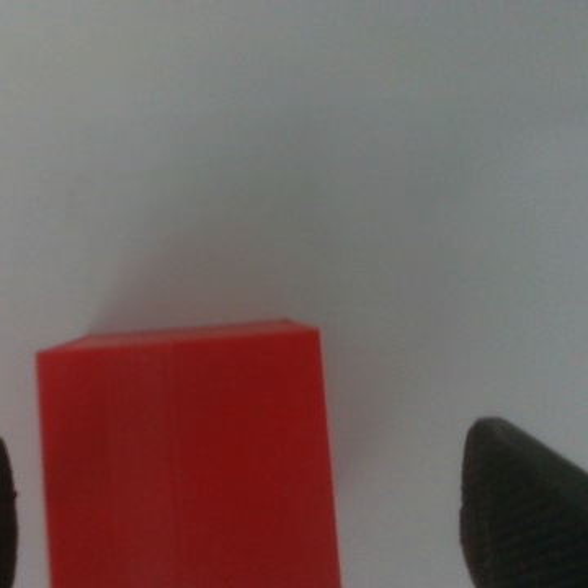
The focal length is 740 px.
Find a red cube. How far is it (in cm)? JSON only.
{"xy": [183, 418], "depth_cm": 13.7}
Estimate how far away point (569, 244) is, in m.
0.17
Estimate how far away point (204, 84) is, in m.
0.17
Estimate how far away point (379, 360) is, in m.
0.18
